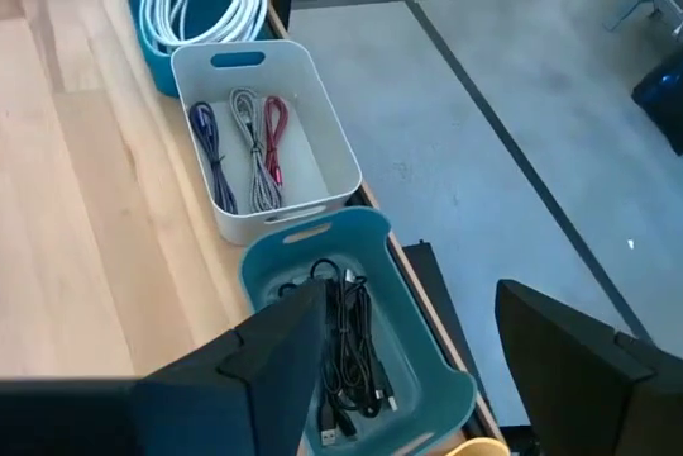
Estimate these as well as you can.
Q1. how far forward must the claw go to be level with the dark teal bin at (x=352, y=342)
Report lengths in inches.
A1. 8.9

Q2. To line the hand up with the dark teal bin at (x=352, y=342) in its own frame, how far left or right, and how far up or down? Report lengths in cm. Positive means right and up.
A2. -3.4, -18.2

